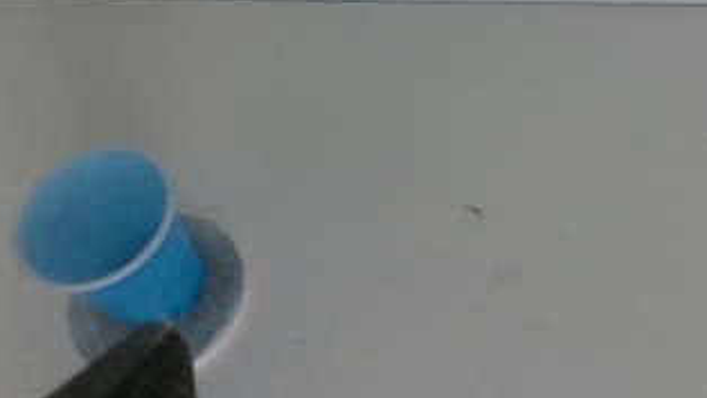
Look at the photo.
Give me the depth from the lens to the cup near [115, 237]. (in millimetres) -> 484 millimetres
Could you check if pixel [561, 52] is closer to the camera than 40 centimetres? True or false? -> False
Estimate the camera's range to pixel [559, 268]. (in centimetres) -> 50.8 centimetres
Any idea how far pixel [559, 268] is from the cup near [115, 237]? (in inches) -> 8.4 inches
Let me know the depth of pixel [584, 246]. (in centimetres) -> 51.1 centimetres
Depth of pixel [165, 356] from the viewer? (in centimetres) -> 10.9 centimetres
